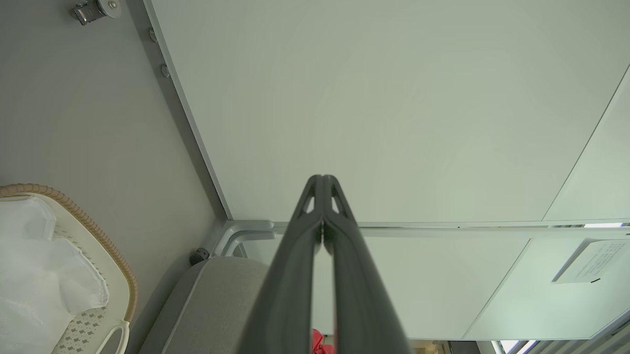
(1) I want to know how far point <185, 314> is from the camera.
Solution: 58.2 cm
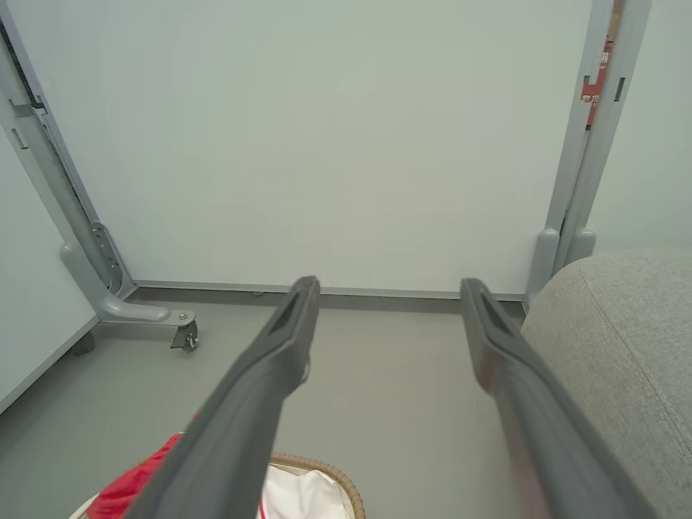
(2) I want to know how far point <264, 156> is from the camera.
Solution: 67.2 cm
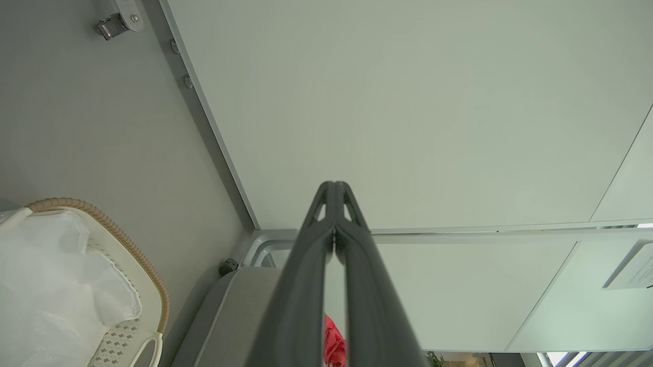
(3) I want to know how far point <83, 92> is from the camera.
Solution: 43.6 cm
